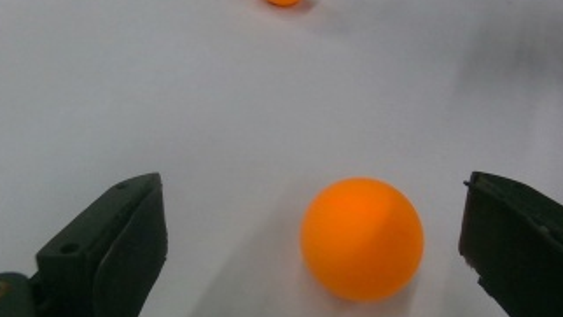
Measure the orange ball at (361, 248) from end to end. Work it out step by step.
Actual span ≈ 3.8 cm
Edge pixels: (361, 179), (361, 300)
Apparent span = 300 - 179 = 121 px
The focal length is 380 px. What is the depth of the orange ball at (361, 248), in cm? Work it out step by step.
Depth = focal length · actual span / apparent span = 380 · 3.8 / 121 = 11.9 cm
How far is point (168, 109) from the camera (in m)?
0.190
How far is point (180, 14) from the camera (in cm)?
25.1
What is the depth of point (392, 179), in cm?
17.4
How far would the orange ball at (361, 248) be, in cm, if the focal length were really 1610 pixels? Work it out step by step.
Depth = focal length · actual span / apparent span = 1610 · 3.8 / 121 = 50.6 cm
